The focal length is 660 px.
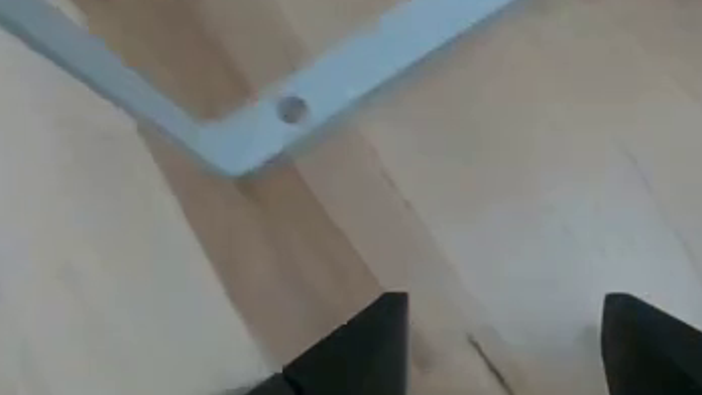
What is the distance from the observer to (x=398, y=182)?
0.146 metres

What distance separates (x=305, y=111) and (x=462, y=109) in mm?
36

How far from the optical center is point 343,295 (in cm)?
14.2

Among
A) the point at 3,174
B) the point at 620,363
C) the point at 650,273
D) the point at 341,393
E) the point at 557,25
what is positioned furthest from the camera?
the point at 3,174

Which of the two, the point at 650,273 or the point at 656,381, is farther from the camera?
the point at 650,273

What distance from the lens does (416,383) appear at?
0.132 m

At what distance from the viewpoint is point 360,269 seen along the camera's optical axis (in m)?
0.143

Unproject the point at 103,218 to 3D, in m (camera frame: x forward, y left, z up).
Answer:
(0.164, 0.057, -0.005)

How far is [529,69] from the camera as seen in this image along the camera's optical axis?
0.475 feet

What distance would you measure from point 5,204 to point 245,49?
7.0 centimetres

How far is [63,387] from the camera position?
0.154 metres

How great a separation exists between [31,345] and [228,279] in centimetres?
4.9

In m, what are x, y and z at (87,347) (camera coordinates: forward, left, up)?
(0.155, 0.058, -0.034)

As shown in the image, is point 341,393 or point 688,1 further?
point 688,1

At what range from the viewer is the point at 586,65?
141 millimetres

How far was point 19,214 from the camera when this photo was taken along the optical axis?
171mm

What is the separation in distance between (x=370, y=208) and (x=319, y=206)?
0.46 inches

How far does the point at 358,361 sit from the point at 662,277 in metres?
0.078

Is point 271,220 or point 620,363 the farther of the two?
point 271,220

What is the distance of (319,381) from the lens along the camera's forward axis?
72 millimetres

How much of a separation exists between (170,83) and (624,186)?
0.364 ft

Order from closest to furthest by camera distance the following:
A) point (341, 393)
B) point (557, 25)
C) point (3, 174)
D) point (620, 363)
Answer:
point (341, 393), point (620, 363), point (557, 25), point (3, 174)

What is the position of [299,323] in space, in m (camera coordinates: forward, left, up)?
(0.143, 0.010, -0.027)
